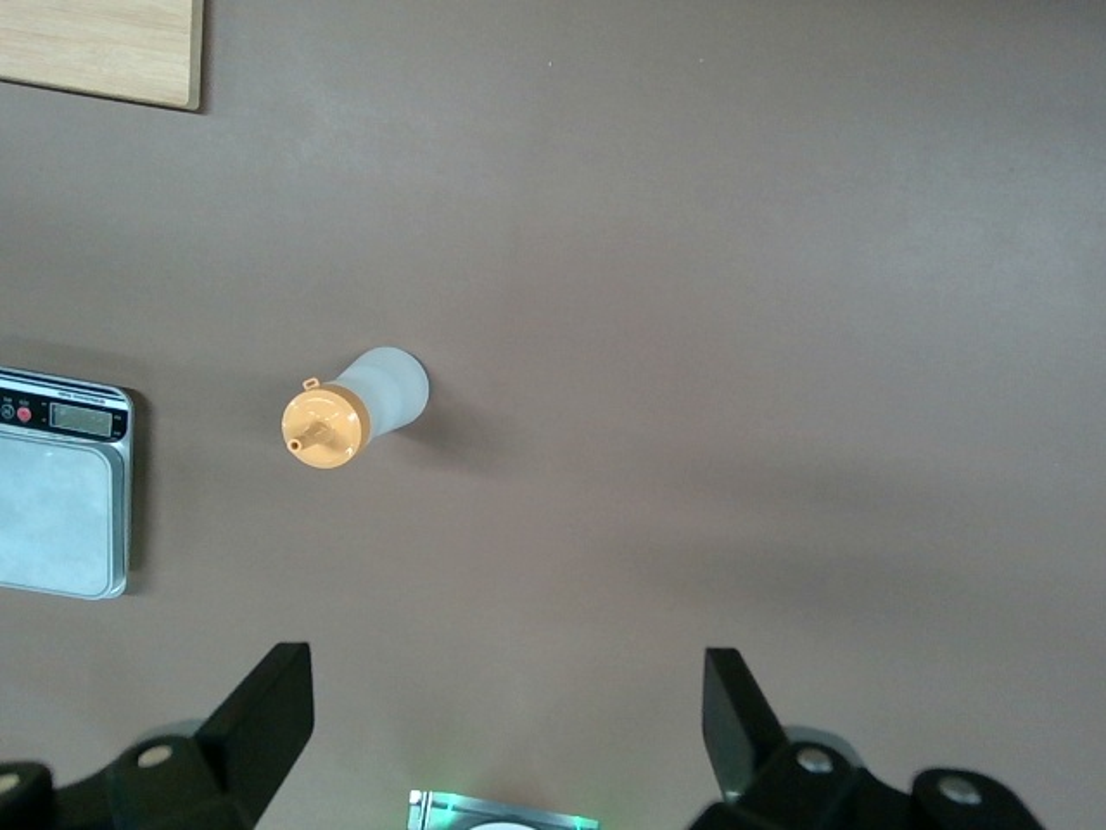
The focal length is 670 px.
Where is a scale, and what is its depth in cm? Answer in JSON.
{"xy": [66, 431], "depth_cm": 58.3}
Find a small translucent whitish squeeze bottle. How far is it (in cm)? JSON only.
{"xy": [382, 393], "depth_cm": 49.1}
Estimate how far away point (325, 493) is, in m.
0.611
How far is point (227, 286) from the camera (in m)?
0.573
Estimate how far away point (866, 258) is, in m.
0.549
